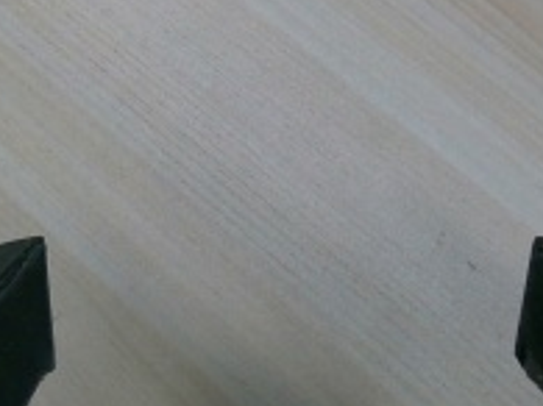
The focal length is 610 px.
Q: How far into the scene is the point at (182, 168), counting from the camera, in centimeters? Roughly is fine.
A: Maybe 15cm.
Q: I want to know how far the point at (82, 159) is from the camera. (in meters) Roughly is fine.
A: Roughly 0.15m.
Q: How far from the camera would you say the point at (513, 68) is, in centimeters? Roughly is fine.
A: The point at (513, 68) sits about 17cm away.
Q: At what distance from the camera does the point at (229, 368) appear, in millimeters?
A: Close to 137mm.
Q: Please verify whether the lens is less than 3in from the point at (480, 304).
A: No
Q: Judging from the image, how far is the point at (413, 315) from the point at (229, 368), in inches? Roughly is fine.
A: 2in
